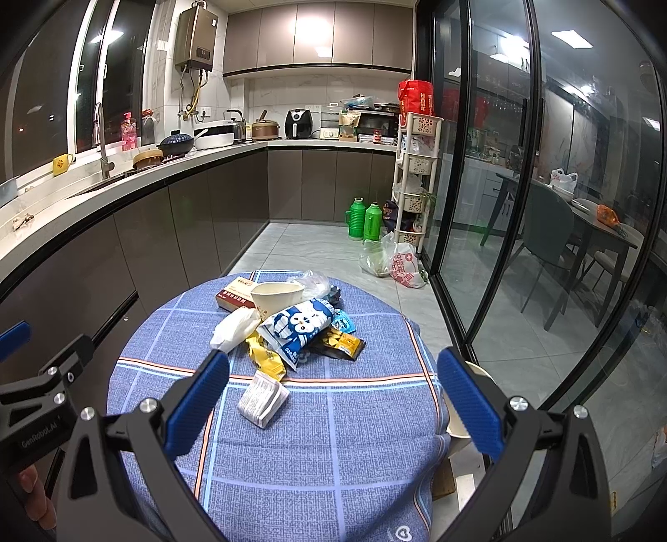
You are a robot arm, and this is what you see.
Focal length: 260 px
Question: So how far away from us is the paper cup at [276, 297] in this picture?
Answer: About 41.0 centimetres.

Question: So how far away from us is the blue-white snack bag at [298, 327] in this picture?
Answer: About 38.7 centimetres.

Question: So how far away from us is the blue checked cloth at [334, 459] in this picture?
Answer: About 26.6 centimetres.

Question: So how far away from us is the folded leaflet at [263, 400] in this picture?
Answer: About 29.8 centimetres.

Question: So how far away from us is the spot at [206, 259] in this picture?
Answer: About 132.3 centimetres.

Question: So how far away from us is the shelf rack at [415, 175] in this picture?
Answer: About 162.8 centimetres.

